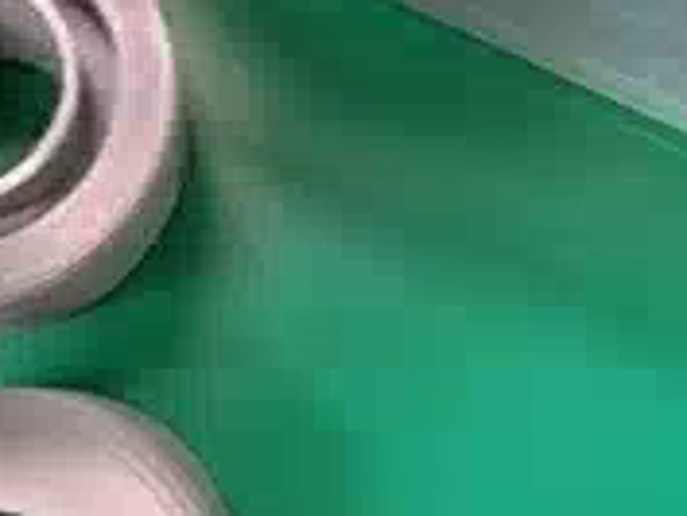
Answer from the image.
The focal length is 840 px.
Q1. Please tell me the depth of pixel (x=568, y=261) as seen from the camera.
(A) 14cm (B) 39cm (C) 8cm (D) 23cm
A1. (D) 23cm

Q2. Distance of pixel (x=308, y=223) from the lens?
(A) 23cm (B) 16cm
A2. (A) 23cm

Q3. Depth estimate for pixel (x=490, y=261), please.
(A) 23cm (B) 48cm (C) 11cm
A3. (A) 23cm

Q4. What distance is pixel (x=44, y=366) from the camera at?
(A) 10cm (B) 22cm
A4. (B) 22cm

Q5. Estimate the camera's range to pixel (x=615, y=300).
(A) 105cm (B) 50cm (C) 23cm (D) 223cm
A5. (C) 23cm

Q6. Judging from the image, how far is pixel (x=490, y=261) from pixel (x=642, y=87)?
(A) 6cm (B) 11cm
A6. (A) 6cm

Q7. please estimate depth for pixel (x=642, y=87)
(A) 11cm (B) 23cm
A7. (B) 23cm

